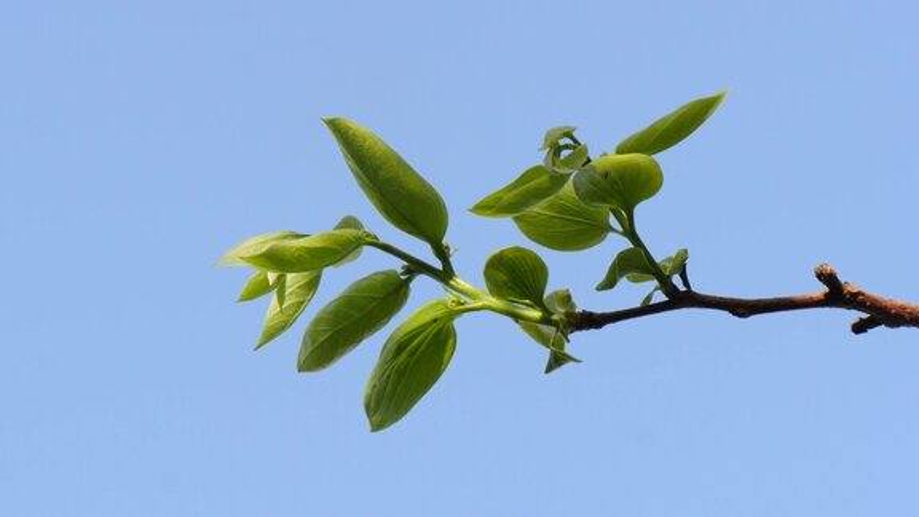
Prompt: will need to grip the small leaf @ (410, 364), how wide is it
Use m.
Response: The span of the small leaf @ (410, 364) from edge to edge is 0.020 m.

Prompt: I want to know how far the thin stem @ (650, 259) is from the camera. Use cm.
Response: The range from the camera to the thin stem @ (650, 259) is 59.3 cm.

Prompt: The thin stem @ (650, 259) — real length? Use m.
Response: The true length of the thin stem @ (650, 259), not its pixel size, is 0.029 m.

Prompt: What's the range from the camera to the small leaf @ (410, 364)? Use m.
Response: From the lens, the small leaf @ (410, 364) is about 0.618 m away.

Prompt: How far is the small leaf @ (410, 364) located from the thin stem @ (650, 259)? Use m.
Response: The Euclidean distance from the small leaf @ (410, 364) to the thin stem @ (650, 259) measures 0.086 m.

